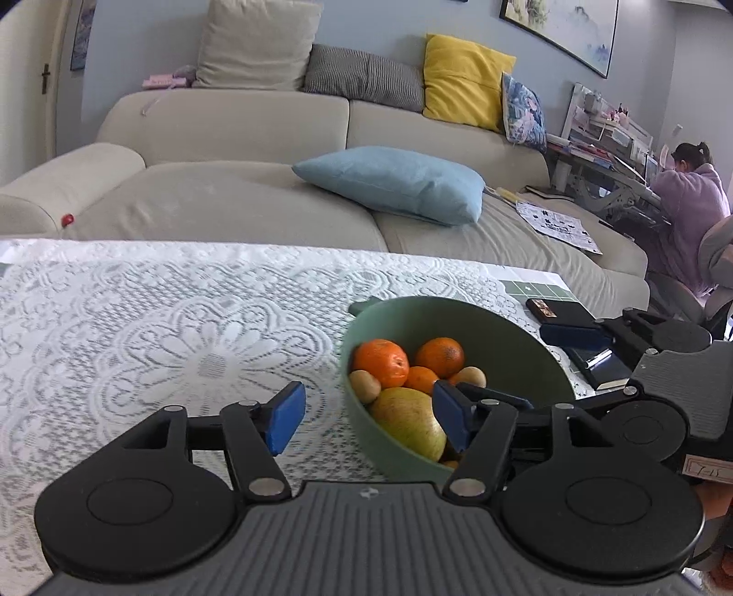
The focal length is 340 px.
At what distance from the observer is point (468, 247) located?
0.716 m

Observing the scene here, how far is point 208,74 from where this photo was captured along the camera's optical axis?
0.957 m

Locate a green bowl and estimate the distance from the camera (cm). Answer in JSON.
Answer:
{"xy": [513, 330], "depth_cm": 31.1}

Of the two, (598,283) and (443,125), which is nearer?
(598,283)

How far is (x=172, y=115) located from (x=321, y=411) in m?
1.211

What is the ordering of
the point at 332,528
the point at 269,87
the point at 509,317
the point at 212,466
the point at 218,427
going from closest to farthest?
1. the point at 332,528
2. the point at 218,427
3. the point at 212,466
4. the point at 509,317
5. the point at 269,87

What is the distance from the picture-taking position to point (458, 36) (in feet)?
3.708

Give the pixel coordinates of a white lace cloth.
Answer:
[151, 330]

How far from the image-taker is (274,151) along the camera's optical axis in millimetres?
1083

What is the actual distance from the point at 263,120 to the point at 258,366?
1057mm

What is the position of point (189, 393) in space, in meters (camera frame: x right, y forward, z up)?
(-0.159, 0.269, -0.078)

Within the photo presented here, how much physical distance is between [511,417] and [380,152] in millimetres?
817

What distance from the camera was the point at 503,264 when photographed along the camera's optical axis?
0.710 metres

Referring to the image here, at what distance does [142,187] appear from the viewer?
68.1 centimetres

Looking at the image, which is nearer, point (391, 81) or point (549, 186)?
point (391, 81)

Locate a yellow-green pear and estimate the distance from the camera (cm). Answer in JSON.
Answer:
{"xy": [410, 423], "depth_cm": 22.2}

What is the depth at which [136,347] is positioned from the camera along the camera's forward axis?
293 millimetres

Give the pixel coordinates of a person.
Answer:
[687,220]

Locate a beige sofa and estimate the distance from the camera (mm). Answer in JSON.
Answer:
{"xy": [229, 202], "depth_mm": 655}

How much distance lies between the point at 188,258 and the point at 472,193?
0.607 metres

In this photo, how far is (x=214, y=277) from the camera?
16.99 inches

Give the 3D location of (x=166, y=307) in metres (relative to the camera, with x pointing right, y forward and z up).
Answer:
(-0.240, 0.358, -0.002)

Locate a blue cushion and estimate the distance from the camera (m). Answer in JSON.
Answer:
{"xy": [394, 184], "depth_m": 0.728}
